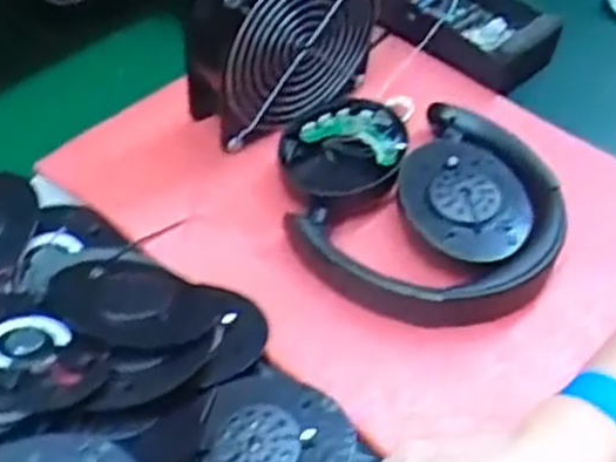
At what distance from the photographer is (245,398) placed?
0.392 metres

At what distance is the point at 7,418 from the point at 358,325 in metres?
0.179

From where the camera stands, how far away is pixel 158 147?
1.686 ft

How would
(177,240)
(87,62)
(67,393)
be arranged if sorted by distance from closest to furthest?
(67,393), (177,240), (87,62)

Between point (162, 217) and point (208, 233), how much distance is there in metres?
0.028

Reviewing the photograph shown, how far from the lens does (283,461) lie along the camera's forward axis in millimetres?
374

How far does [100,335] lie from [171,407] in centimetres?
4.6

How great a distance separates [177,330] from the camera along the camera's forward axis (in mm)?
401

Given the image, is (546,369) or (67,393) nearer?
(67,393)

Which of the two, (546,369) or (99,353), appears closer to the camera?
(99,353)

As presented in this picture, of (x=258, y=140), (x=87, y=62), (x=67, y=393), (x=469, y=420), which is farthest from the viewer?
(x=87, y=62)

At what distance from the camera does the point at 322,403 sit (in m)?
0.393

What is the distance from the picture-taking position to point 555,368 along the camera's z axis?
1.414ft

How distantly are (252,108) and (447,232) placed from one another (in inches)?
5.55

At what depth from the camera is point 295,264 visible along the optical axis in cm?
46.6

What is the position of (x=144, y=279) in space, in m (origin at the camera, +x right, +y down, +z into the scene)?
(-0.082, 0.025, 0.423)

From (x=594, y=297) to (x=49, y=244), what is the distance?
304 mm

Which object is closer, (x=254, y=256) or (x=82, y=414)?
(x=82, y=414)

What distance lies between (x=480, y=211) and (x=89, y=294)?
21.4 centimetres

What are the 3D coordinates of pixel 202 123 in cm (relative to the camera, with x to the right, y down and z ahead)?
(-6.6, -6.7, 52.3)

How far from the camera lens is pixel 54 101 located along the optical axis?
24.70 inches

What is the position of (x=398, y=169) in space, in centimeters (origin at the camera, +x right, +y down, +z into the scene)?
(5.3, -3.6, 49.0)

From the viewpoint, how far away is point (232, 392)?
39.3 centimetres
